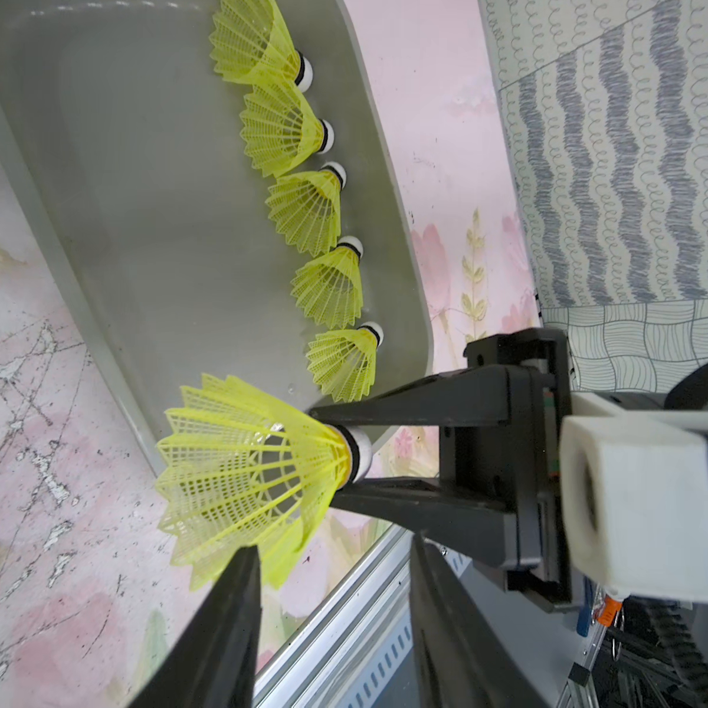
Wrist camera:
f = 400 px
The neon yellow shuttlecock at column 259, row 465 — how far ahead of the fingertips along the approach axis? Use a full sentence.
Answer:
Ignoring sideways offset, the neon yellow shuttlecock at column 259, row 465 is ahead of the fingertips along the gripper's axis by 1.7 inches.
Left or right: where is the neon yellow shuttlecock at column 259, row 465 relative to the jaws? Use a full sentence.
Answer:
In this image, the neon yellow shuttlecock at column 259, row 465 sits on the gripper's left.
